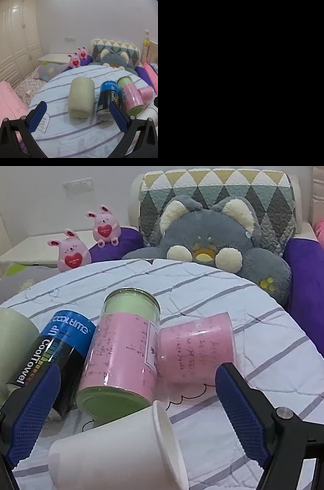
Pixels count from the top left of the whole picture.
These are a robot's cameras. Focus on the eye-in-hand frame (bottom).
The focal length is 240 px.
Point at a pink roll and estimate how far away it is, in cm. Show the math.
Location: (195, 348)
Edges: (157, 352), (234, 348)
Size in the image = sqrt((234 - 157)^2 + (352 - 348)^2) = 77 px
Real size ≈ 6.7 cm
Depth = focal length * real size / size in the image = 240 * 6.7 / 77 = 20.9 cm
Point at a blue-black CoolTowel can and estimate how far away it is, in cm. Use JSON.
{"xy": [62, 338], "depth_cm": 23.1}
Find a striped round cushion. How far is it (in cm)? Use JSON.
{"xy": [277, 348], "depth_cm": 23.0}
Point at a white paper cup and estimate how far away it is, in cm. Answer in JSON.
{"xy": [118, 456], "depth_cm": 12.2}
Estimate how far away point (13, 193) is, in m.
1.538
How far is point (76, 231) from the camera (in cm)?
152.3
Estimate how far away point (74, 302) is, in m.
0.382
